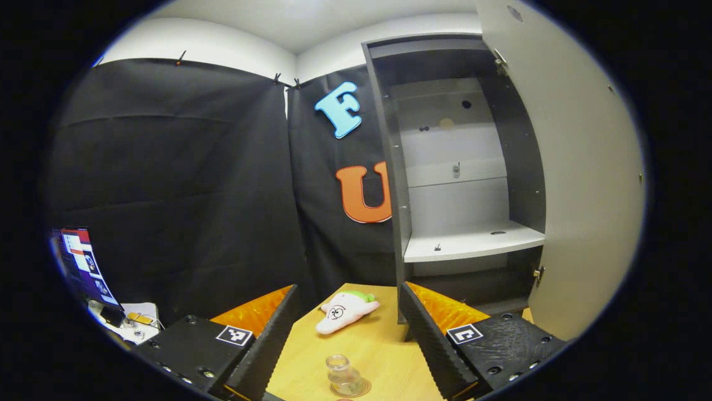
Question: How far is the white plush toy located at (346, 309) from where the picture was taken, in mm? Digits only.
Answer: 535

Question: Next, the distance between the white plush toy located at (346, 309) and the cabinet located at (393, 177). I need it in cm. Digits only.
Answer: 46.6

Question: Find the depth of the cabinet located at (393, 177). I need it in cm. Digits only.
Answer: 38.0

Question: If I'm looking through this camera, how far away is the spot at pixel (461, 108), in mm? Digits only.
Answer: 544

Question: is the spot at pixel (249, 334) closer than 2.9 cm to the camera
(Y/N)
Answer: N

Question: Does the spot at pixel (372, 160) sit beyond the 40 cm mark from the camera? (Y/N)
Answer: Y

